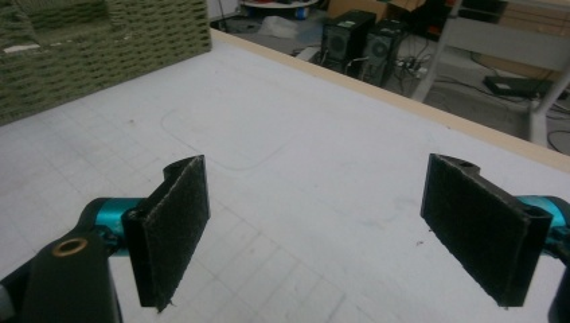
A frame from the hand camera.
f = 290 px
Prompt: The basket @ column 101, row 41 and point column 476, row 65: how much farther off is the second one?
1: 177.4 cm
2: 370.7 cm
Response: 1

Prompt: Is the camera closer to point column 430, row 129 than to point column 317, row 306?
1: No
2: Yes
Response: 1

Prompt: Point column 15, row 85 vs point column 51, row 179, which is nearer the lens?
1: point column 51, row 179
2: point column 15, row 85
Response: 1

